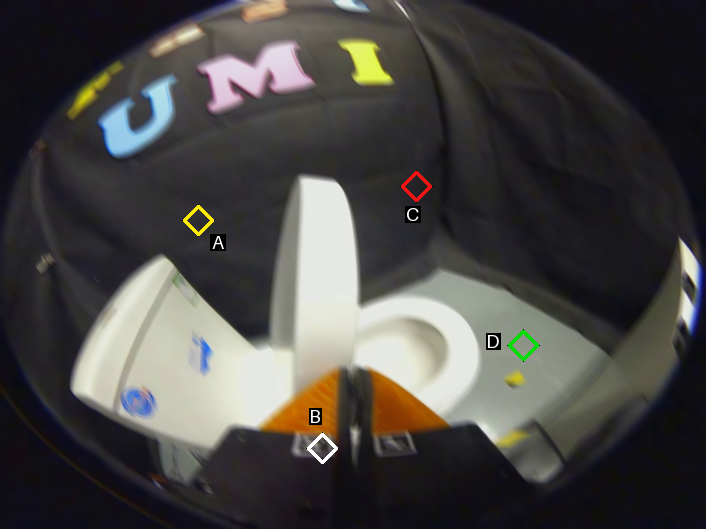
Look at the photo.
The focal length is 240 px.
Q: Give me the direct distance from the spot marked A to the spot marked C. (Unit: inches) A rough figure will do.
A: It comes to 32 in.
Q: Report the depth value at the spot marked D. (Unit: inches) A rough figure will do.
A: The depth is 25 in.
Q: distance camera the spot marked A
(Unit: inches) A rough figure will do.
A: The camera is 24 in from the spot marked A.
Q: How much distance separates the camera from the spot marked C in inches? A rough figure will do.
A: The camera is 36 in from the spot marked C.
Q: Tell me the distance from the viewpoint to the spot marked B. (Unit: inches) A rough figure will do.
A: The spot marked B sits about 2 in away.
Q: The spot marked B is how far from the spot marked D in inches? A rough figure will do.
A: About 33 in.
